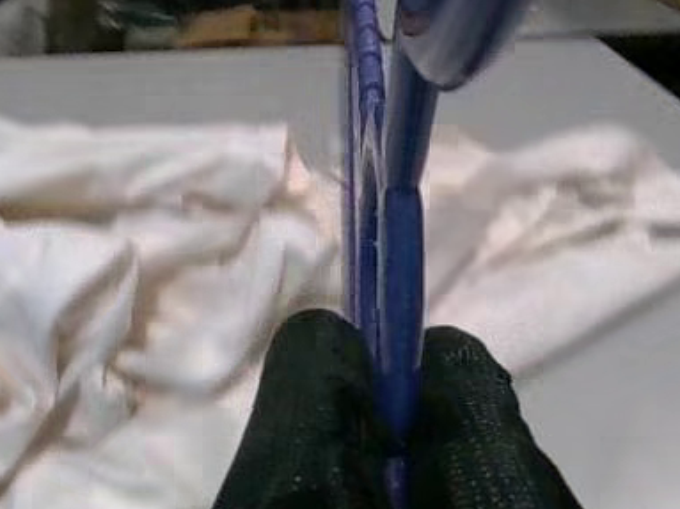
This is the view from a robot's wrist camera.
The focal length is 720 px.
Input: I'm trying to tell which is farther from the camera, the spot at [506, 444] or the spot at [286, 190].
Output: The spot at [286, 190]
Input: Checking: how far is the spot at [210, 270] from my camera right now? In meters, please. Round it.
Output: 0.24 m
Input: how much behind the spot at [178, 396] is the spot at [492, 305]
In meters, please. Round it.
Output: 0.09 m
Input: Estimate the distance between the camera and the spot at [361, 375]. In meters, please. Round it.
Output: 0.08 m
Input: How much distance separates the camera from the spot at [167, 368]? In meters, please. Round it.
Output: 0.22 m
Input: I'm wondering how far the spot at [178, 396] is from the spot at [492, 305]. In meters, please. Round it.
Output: 0.15 m
